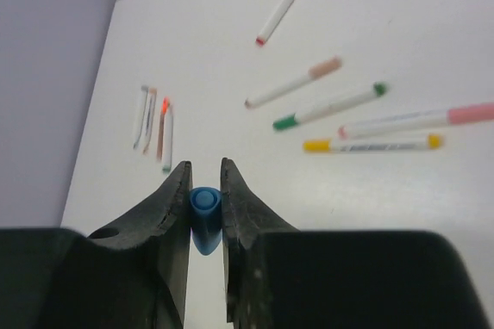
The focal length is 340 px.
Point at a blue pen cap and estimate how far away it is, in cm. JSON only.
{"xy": [205, 199], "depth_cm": 11.8}
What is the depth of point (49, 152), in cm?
73.4
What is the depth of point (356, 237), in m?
0.034
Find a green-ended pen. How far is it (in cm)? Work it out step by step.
Position in the image: (357, 96)
Opposite edges: (273, 126), (386, 86)
Size in pixels = sqrt((386 - 273)**2 + (126 - 86)**2) = 120 px
True size ~ 12.3 cm
Distance = focal length * true size / size in pixels = 340 * 12.3 / 120 = 34.9 cm
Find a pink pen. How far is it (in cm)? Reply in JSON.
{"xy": [431, 117], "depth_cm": 27.2}
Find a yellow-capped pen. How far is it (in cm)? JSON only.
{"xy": [431, 141], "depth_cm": 26.7}
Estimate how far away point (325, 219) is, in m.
0.321
